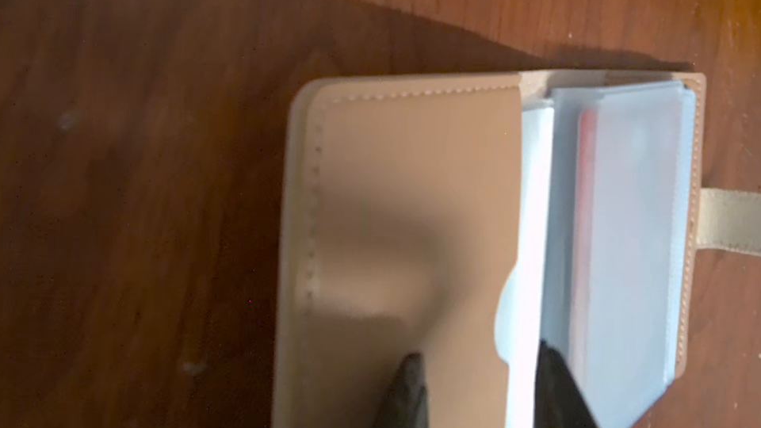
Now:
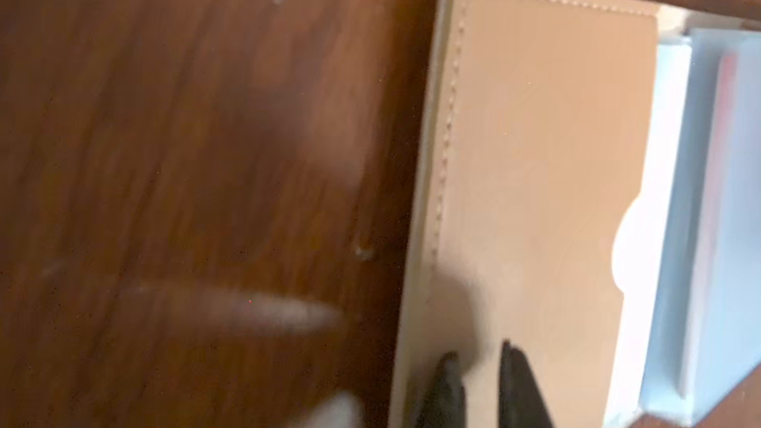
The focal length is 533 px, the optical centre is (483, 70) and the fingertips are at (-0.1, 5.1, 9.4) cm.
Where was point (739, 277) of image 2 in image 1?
[623, 323]
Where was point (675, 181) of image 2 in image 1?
[548, 240]
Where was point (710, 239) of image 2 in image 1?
[585, 293]
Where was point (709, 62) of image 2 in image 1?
[570, 119]
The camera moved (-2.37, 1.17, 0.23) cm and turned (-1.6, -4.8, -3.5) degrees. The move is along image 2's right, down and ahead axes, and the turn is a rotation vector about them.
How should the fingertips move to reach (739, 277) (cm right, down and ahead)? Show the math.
In image 1: (623, 323)
Lens distortion: small
Without the rotation = (623, 323) rotated by (1.6, 4.8, 3.5) degrees = (654, 320)
Parallax in x = 654 - 739 = -85 px
Pixels from centre = 654 - 483 = 171 px
Depth = (focal length × move right - pixels from centre × move ahead) / parallax = (533 × (-2.37) - 171 × 0.23) / (-85) = (-1263.21 - 39.33) / (-85) = -1302.54 / (-85) = 15.3 cm
Right of the camera ≈ 7.4 cm
Down from the camera ≈ 5.6 cm
From the fingertips = (right, down, depth) - fingertips = (7.4, 5.6, 15.3) - (-0.1, 5.1, 9.4) = (7.5, 0.5, 5.9) cm
Between the fingers? no
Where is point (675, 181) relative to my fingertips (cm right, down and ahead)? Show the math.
In image 1: (548, 240)
Lens distortion: small
Without the rotation = (548, 240) rotated by (1.6, 4.8, 3.5) degrees = (583, 231)
Parallax in x = 583 - 675 = -92 px
Pixels from centre = 583 - 483 = 100 px
Depth = (focal length × move right - pixels from centre × move ahead) / parallax = (533 × (-2.37) - 100 × 0.23) / (-92) = (-1263.21 - 23) / (-92) = -1286.21 / (-92) = 14.0 cm
Right of the camera ≈ 5.0 cm
Down from the camera ≈ 2.7 cm
From the fingertips = (right, down, depth) - fingertips = (5.0, 2.7, 14.0) - (-0.1, 5.1, 9.4) = (5.1, -2.4, 4.6) cm
Between the fingers? no
